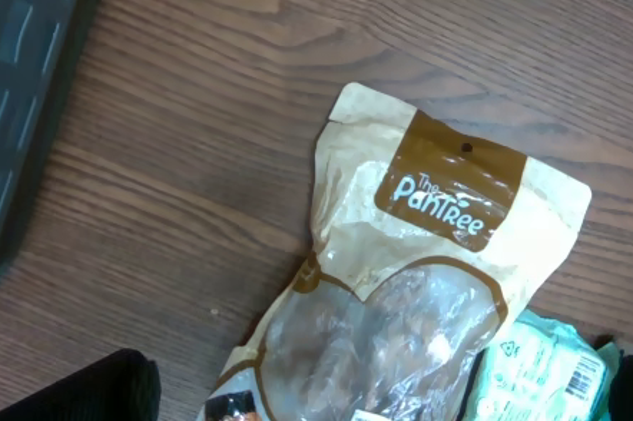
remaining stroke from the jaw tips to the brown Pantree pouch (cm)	15.5
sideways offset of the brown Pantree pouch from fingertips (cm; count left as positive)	-3.9
